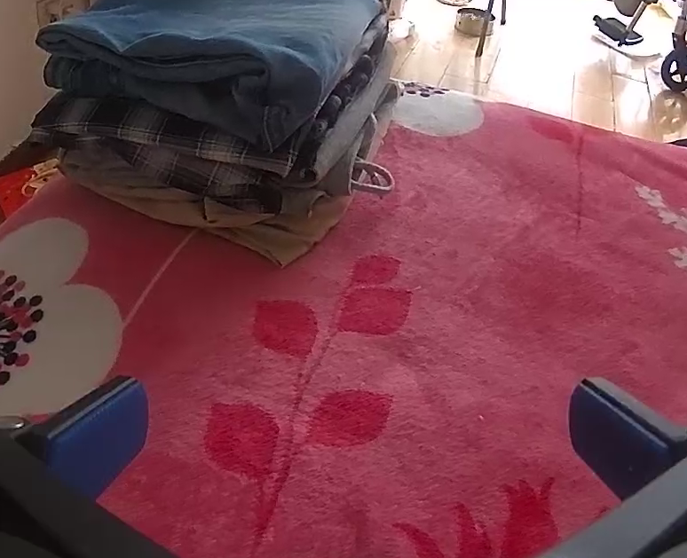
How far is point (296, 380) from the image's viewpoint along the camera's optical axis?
0.471 meters

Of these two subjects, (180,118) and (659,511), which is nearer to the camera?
(659,511)

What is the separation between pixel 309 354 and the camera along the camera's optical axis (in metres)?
0.491

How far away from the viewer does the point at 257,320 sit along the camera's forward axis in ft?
1.647

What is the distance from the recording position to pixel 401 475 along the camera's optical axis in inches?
16.60

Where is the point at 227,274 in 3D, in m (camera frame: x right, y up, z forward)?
(-0.092, 0.003, 0.525)

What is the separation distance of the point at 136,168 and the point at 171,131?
0.156 ft

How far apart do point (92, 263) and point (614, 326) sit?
0.440 metres

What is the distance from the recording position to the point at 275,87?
1.459 feet

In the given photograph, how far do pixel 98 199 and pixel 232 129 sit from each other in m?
0.177

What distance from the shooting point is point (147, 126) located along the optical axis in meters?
0.502

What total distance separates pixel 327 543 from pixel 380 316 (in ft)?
0.645

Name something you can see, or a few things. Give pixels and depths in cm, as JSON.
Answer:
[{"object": "red flowered blanket", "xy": [478, 307], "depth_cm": 54.5}]

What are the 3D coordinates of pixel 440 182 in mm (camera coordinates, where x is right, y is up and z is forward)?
(96, 95, 648)

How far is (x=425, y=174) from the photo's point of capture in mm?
655

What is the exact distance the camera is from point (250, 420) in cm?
43.9

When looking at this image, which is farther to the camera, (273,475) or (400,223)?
(400,223)
